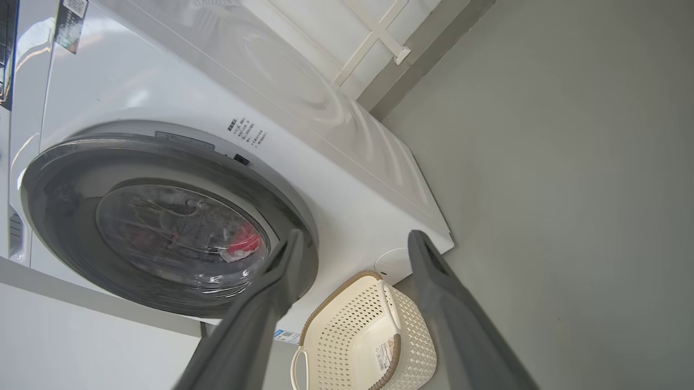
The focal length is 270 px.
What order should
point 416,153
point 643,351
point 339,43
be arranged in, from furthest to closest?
point 339,43 → point 416,153 → point 643,351

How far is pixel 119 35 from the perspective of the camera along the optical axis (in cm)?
29.5

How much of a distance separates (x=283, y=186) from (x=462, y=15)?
98.6 cm

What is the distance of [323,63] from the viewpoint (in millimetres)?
1246

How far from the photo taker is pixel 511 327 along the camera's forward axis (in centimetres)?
41.3

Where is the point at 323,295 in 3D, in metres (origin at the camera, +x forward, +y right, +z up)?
(0.669, -0.060, -0.196)

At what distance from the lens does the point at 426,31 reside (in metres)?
1.101

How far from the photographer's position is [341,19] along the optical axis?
1138 mm

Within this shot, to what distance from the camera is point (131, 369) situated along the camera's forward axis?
1.541 metres

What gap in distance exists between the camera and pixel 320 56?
1.237 m

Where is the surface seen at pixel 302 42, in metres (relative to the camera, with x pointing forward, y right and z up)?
(1.194, -0.201, 0.793)

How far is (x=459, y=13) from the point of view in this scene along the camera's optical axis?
94.3 cm

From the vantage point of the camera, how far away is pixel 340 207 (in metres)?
0.489

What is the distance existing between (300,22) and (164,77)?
1057 mm

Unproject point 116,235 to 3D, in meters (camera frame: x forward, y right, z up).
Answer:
(0.495, -0.438, -0.035)

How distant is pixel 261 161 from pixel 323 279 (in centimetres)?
31.9

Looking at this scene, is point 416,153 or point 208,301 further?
point 416,153

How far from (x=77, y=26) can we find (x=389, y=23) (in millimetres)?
1132

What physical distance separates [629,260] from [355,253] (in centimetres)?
42.5

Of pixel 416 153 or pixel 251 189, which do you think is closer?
pixel 251 189

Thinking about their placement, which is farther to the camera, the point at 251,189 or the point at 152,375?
the point at 152,375

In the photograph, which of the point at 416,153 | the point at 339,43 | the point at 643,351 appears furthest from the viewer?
the point at 339,43

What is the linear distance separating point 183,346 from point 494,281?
6.532 ft
